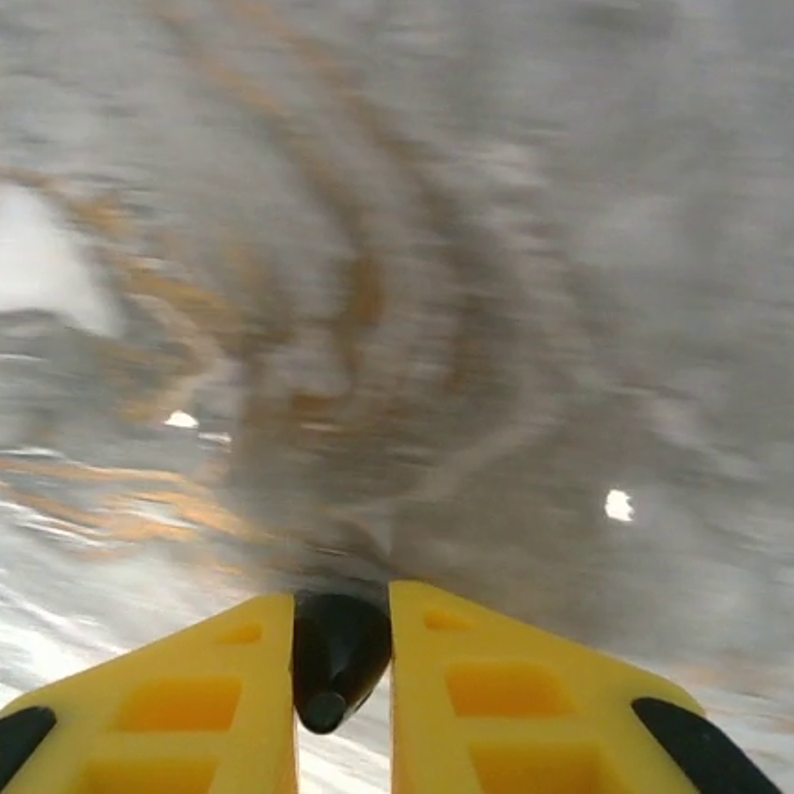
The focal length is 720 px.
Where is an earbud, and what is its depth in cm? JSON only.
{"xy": [335, 661], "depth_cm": 8.8}
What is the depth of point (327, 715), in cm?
8.4
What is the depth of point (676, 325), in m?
0.074
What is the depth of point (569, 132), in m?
0.069
